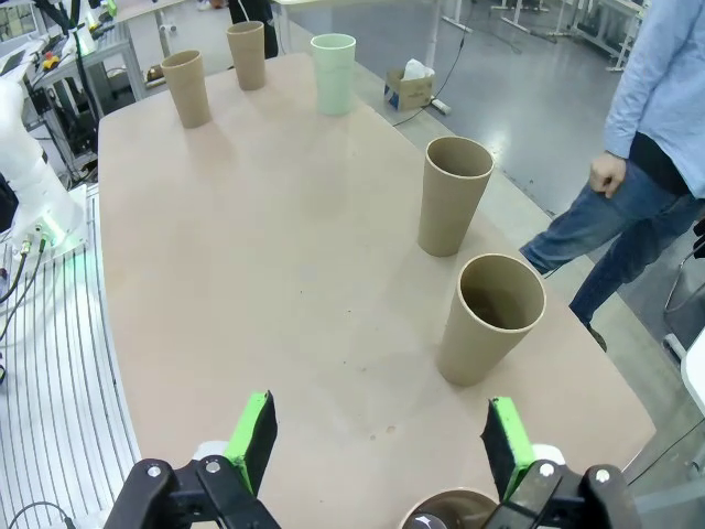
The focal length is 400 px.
Operator: Pixel 500,165 is how far from the camera?
Robot: 206.7 centimetres
Operator: How far away from the viewer does pixel 604,422 sit?
Robot: 41.1 centimetres
Operator: Which is farther away in this picture, pixel 228,421 or pixel 367,155?
Robot: pixel 367,155
Operator: how far pixel 228,421 from pixel 572,111
Robot: 317.3 centimetres
Operator: Say the depth of pixel 572,111.
Robot: 253.4 centimetres
Operator: Taking depth into account, what's the distance between pixel 367,155 and pixel 500,165?
Robot: 164.7 centimetres
Operator: Next: pixel 362,28 or pixel 268,501, which is closer to the camera?
Robot: pixel 268,501
Operator: Roughly how far is pixel 362,28 from pixel 604,422 in the actual scene?
Robot: 401.5 centimetres
